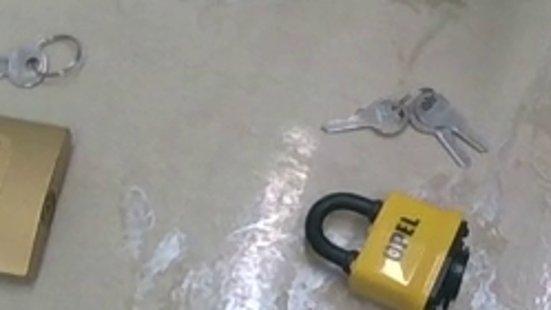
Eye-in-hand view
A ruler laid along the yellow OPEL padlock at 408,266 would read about 6.9 cm.
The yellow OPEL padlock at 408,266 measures 4.6 cm across.
